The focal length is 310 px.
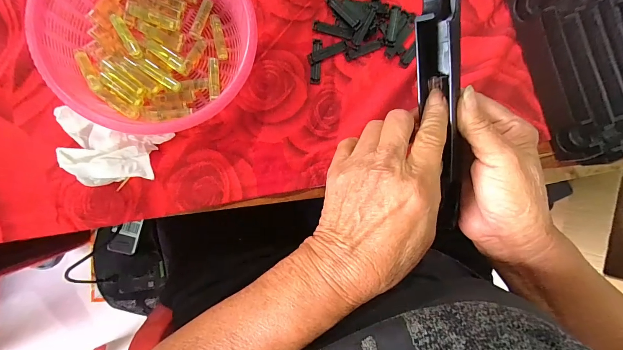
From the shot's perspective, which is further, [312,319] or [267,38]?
[267,38]

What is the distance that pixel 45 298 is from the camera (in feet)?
2.382

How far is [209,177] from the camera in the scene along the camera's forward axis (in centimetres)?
29.5

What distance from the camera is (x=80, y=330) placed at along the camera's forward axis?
0.700 m

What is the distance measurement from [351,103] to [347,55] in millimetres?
52

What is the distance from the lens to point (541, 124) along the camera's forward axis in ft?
1.137

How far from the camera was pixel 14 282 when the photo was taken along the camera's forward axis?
2.277 ft

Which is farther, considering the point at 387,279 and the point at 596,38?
the point at 596,38

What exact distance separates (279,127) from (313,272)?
0.157 metres

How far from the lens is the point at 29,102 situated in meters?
0.279

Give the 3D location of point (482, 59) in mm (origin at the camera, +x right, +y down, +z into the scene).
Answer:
(188, -127, 336)

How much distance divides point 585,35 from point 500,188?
250 millimetres

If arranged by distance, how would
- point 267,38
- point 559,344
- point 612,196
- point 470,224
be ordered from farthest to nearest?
point 612,196 > point 267,38 > point 470,224 > point 559,344

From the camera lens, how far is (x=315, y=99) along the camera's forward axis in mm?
314

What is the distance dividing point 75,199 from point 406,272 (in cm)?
29.0

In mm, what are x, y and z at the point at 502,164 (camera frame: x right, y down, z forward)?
(132, -7, 212)

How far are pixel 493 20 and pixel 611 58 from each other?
0.423ft

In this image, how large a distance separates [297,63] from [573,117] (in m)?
0.296

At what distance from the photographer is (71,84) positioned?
249 millimetres

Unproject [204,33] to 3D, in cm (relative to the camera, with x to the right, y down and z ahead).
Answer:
(-10.4, -13.7, 29.6)

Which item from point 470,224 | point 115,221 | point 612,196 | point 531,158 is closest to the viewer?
point 531,158

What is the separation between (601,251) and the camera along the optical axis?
698 millimetres

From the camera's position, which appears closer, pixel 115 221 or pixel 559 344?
pixel 559 344
